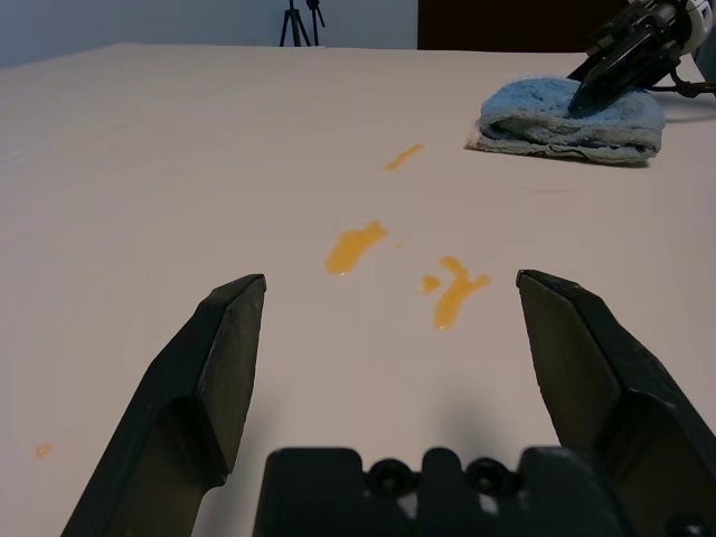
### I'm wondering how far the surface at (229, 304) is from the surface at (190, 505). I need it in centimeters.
Around 4 centimeters, point to point.

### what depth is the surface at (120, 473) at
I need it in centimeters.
The surface at (120, 473) sits about 6 centimeters away.

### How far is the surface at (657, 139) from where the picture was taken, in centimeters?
Its depth is about 34 centimeters.

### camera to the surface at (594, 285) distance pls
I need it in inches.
I'd estimate 9 inches.

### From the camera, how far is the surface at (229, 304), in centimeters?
Roughly 10 centimeters.

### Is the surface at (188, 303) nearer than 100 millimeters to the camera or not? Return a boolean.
False

